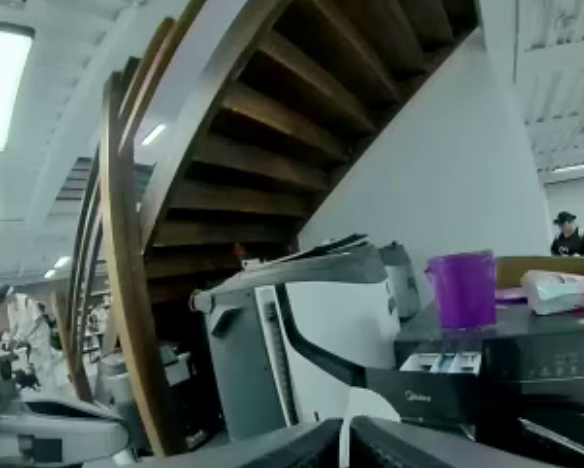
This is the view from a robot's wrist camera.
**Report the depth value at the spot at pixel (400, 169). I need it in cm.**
~197.0 cm

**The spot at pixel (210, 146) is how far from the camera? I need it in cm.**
~145.1 cm

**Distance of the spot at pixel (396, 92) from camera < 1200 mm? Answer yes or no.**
no

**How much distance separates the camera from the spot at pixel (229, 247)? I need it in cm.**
~228.2 cm

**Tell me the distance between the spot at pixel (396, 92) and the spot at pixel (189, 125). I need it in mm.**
~1348 mm

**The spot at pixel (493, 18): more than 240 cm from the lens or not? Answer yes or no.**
no

